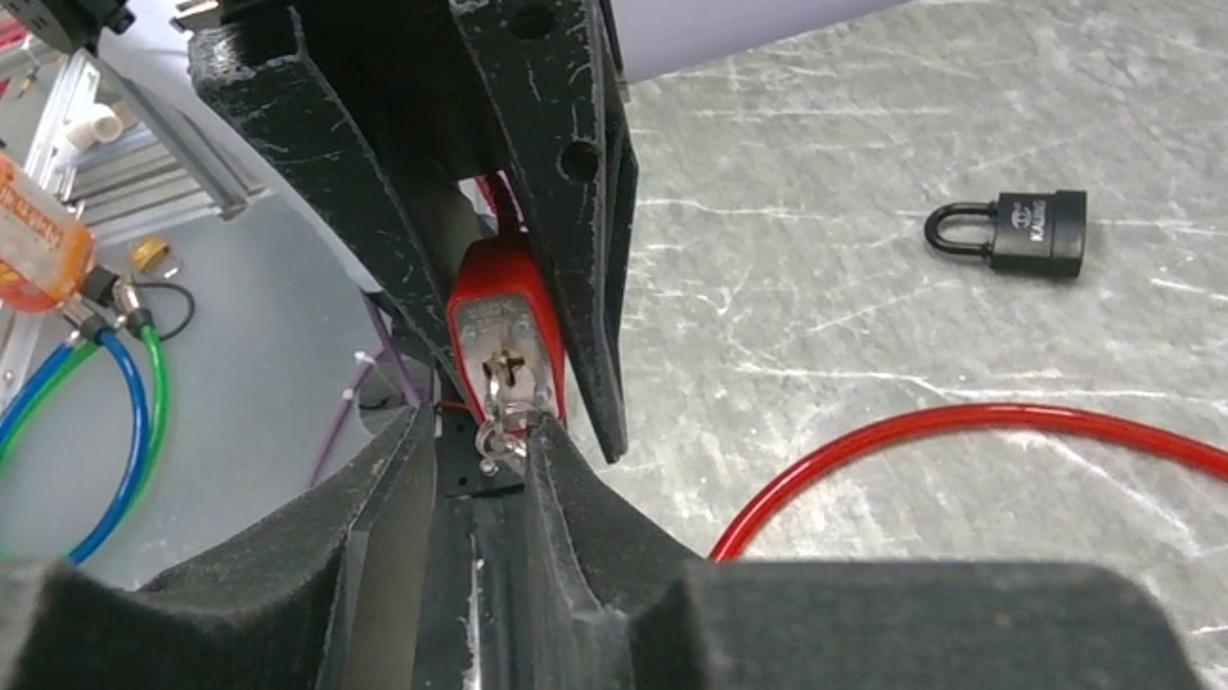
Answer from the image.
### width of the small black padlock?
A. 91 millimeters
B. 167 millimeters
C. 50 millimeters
C

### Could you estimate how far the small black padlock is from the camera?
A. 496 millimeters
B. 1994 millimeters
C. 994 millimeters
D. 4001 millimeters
A

